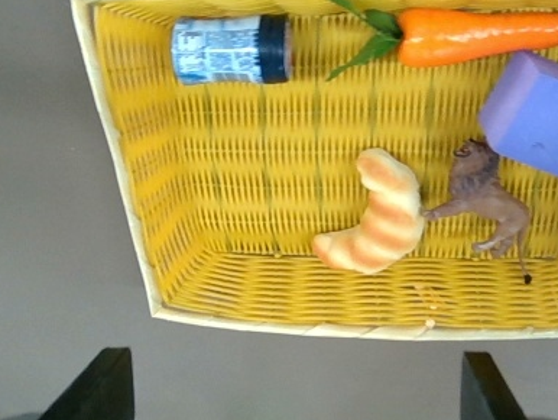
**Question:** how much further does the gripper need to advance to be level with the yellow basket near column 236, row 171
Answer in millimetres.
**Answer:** 319 mm

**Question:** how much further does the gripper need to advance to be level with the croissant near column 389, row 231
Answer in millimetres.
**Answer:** 282 mm

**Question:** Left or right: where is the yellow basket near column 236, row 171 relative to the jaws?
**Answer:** left

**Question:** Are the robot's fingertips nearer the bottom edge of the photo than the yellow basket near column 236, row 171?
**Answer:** yes

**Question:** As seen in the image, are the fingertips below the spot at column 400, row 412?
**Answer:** no

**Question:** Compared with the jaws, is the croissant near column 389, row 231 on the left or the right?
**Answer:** right

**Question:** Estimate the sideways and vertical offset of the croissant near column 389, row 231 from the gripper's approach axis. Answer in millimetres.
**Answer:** right: 53 mm and down: 29 mm

